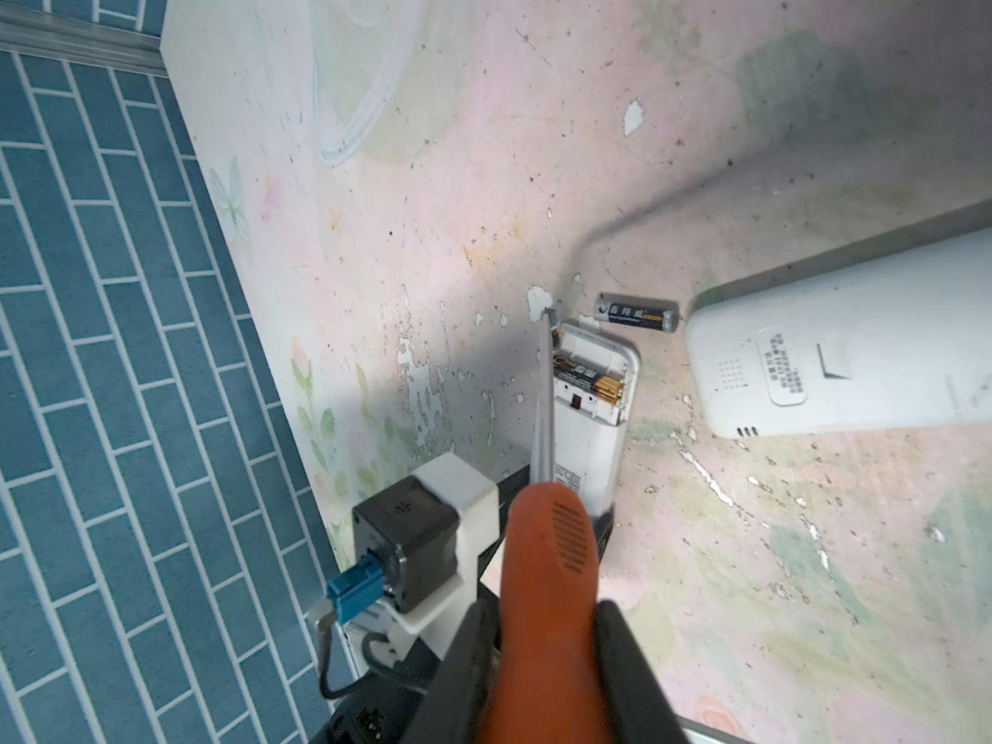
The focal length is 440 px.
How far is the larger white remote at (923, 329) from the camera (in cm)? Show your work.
True size ≈ 5.4 cm
Edge pixels: (915, 246), (933, 425)
Size in pixels = √((933 − 915)² + (425 − 246)²) = 180 px
Depth = focal length × true size ÷ size in pixels = 440 × 5.4 ÷ 180 = 13.2 cm
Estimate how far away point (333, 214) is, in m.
0.38
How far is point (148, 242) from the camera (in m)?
0.57
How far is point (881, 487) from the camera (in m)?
0.17
